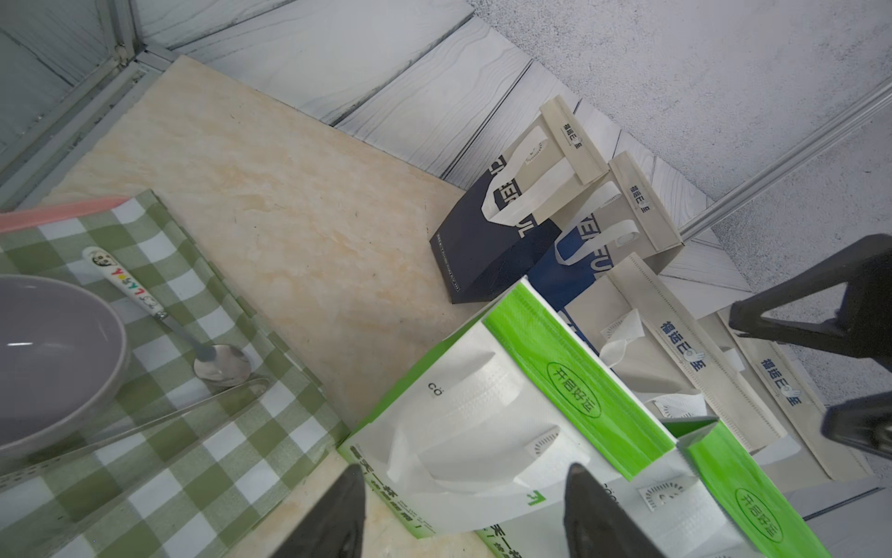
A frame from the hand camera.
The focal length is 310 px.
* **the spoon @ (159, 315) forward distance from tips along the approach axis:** 0.176 metres
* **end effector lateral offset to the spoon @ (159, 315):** left 0.262 metres
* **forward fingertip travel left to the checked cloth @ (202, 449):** 0.109 metres
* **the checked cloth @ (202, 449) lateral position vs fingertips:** left 0.205 metres
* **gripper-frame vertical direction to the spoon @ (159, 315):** down
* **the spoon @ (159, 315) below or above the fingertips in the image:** above
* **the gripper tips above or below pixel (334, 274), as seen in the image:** below
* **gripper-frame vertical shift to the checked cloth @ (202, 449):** down 0.128 metres
